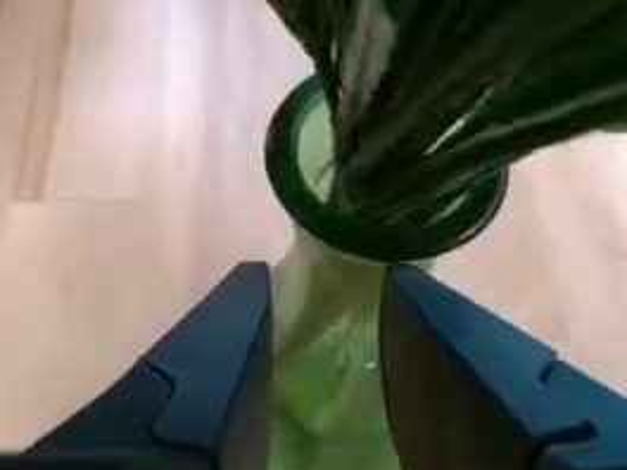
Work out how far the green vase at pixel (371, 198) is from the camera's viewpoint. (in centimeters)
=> I'd say 9.4 cm.
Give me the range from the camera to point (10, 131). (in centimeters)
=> Roughly 26.1 cm from the viewpoint.
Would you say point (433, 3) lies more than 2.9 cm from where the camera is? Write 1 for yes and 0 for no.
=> 1
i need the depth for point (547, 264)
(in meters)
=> 0.246 m.
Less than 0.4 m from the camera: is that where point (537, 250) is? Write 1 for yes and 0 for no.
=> 1
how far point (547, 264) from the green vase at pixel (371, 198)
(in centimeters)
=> The distance is about 16.6 cm.
